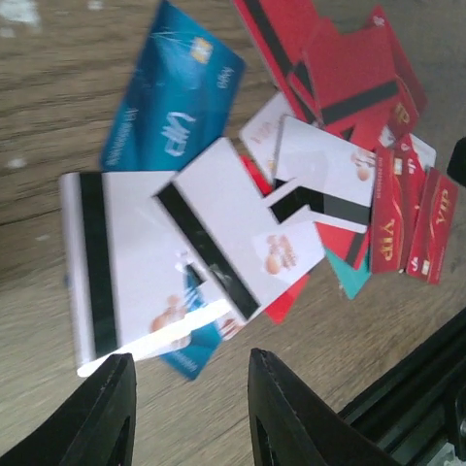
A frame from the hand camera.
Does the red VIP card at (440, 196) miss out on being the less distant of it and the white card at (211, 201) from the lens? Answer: yes
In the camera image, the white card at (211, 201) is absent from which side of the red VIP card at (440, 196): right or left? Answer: right
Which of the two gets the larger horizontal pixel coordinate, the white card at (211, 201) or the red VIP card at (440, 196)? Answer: the red VIP card
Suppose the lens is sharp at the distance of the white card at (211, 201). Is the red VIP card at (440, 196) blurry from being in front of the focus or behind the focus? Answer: behind the focus
